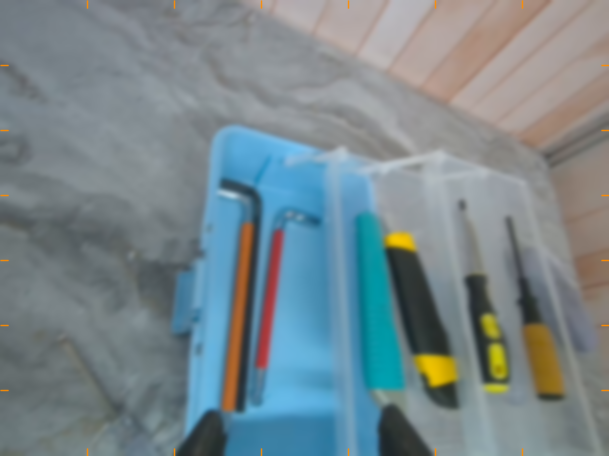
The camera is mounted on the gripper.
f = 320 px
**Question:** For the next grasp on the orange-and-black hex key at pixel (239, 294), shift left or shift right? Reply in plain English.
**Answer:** Left, that's it.

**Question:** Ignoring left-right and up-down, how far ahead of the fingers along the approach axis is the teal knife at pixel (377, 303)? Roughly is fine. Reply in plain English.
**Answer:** I'd say 0.15 meters.

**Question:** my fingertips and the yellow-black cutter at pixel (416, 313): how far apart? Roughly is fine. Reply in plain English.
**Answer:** The gap is 0.20 meters.

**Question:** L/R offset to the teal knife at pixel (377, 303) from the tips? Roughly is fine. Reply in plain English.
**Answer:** It's 0.06 meters right.

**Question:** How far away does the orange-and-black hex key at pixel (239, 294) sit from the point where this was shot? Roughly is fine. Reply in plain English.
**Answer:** The orange-and-black hex key at pixel (239, 294) sits about 0.30 meters away.

